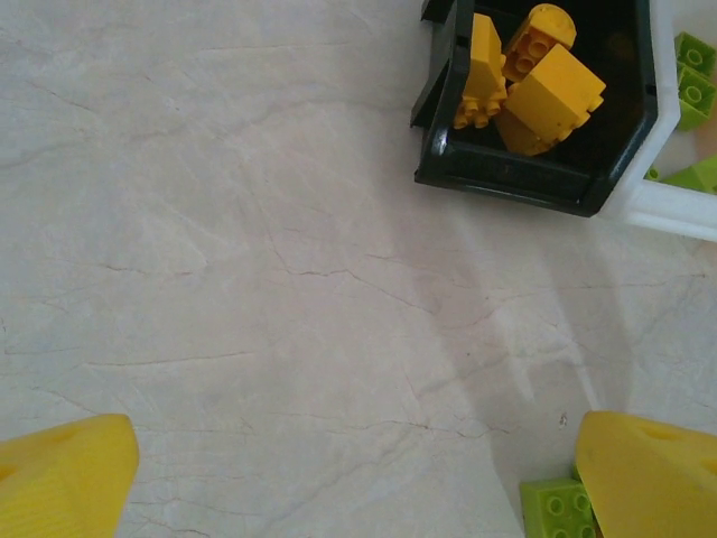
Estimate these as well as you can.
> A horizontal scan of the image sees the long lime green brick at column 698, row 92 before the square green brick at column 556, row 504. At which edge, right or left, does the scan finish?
left
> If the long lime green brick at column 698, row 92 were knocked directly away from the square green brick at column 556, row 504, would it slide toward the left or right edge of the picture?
right
